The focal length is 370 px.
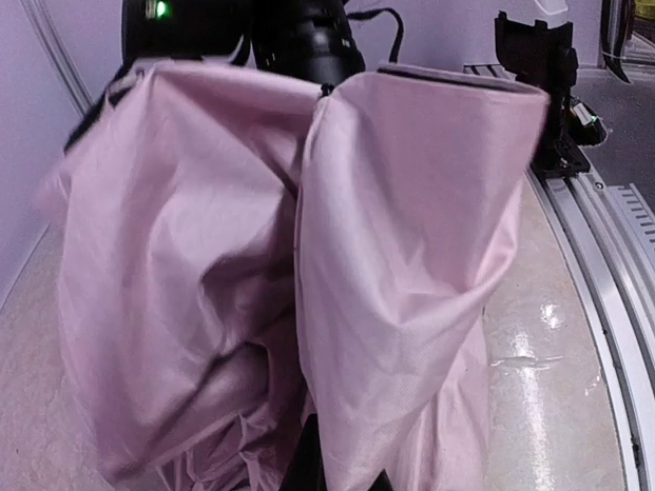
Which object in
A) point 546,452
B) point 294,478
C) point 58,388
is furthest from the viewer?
point 58,388

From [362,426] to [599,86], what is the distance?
0.65 metres

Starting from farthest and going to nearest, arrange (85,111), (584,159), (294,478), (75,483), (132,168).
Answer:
(85,111)
(584,159)
(75,483)
(132,168)
(294,478)

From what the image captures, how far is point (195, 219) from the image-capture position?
3.70 inches

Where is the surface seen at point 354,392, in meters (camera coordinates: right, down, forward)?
(0.005, 0.028, 0.066)

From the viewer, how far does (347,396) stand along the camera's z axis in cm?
6.7

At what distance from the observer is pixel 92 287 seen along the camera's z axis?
83 mm

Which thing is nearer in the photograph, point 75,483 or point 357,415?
point 357,415

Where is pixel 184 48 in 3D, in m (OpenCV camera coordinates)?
(-0.069, -0.095, 0.153)

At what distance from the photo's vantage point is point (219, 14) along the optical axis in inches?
5.99

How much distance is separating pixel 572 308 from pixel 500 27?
0.952ft

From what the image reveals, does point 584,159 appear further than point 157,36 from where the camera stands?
Yes

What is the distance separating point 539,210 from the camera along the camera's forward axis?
12.67 inches

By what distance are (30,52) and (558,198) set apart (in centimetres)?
85.5

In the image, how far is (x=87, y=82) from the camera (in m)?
0.60

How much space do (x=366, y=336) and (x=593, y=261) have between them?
30.4 cm

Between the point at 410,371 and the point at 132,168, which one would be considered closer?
the point at 410,371

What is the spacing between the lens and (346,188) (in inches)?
2.75

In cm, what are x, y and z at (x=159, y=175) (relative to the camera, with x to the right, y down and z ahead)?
(-4.4, -1.8, 8.9)

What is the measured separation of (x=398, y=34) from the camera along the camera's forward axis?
512 mm

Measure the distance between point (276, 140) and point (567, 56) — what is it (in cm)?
36.3

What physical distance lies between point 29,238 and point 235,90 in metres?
0.64

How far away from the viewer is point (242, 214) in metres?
0.10
